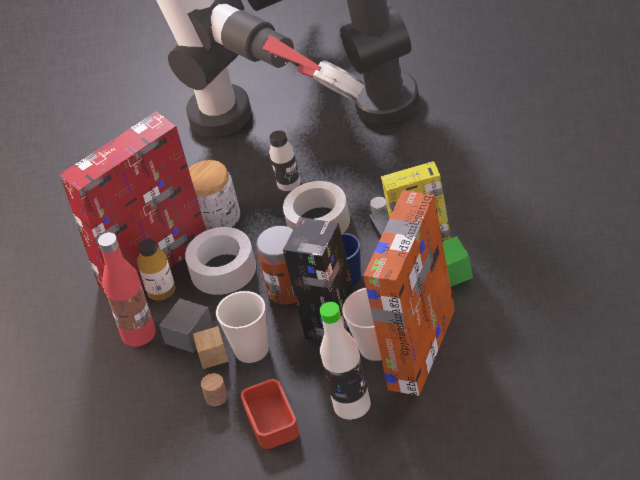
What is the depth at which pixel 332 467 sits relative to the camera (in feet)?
11.15

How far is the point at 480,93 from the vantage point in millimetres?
3951

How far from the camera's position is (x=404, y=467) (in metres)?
3.38

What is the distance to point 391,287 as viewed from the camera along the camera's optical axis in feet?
10.81

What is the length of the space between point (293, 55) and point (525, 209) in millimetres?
480

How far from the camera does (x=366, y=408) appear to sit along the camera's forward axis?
11.354ft

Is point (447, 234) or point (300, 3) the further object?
point (300, 3)

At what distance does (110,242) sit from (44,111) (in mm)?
690

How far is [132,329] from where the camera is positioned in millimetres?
3619

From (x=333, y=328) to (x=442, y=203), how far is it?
1.277 ft

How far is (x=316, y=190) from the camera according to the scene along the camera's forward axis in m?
3.78

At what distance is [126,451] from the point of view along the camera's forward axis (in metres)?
3.49

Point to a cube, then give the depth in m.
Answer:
(210, 347), 3.559 m

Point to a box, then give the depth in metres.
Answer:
(317, 272), 3.456 metres

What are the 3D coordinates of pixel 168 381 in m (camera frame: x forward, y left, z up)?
(3.582, 0.252, -0.235)

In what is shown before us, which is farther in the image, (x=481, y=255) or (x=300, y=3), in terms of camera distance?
(x=300, y=3)

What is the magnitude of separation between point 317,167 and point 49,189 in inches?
19.67

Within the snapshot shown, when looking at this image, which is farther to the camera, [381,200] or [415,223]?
[381,200]

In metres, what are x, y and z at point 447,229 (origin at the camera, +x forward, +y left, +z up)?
(3.653, -0.216, 0.018)
